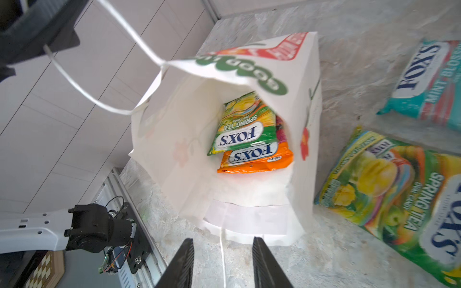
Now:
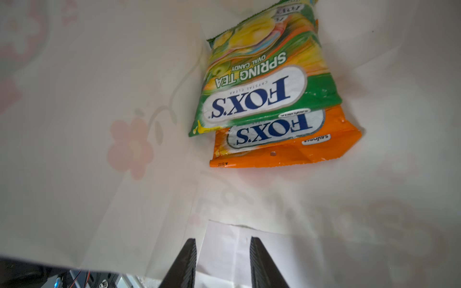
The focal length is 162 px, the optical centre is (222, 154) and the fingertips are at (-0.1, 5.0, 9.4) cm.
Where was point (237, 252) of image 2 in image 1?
[225, 214]
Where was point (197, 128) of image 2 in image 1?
[212, 150]
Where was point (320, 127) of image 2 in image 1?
[275, 152]
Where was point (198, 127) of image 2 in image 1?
[212, 150]
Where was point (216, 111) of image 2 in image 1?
[222, 142]
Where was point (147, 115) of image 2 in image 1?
[188, 141]
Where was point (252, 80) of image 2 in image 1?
[241, 127]
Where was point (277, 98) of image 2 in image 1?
[250, 136]
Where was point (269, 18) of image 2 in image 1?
[253, 97]
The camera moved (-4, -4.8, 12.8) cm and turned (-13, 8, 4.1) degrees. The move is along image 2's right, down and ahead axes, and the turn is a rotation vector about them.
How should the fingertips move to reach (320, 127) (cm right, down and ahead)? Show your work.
Match in image 1: (275, 152)
Lens distortion: small
With the camera's turn undone = (275, 152) rotated by (13, -8, -4.1) degrees = (250, 112)
Parallax in x = 250 − 320 = -70 px
Pixels from centre = 250 − 222 = 28 px
Depth = (focal length × move right − pixels from centre × move ahead) ÷ parallax = (162 × (-4) − 28 × 12.8) ÷ (-70) = (-648 − 358.4) ÷ (-70) = -1006.4 ÷ (-70) = 14.4 cm
Right of the camera = (x − centre x) × depth ÷ focal length = (320 − 222) × 14.4 ÷ 162 = 8.7 cm
Down from the camera = (y − centre y) × depth ÷ focal length = (127 − 154) × 14.4 ÷ 162 = -2.4 cm
From the fingertips = (right, down, depth) − fingertips = (8.7, -2.4, 14.4) − (-0.1, 5.0, 9.4) = (8.8, -7.4, 5.0) cm
Would closing now pinch that exact spot? no
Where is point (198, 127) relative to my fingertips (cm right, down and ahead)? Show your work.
Match in image 1: (212, 150)
Lens distortion: small, but non-square pixels can throw off triangulation
Estimated depth ≈ 17.6 cm
Right of the camera = (x − centre x) × depth ÷ focal length = (198 − 222) × 17.6 ÷ 162 = -2.6 cm
Down from the camera = (y − centre y) × depth ÷ focal length = (127 − 154) × 17.6 ÷ 162 = -2.9 cm
From the fingertips = (right, down, depth) − fingertips = (-2.6, -2.9, 17.6) − (-0.1, 5.0, 9.4) = (-2.5, -7.9, 8.2) cm
Would closing now pinch that exact spot? no
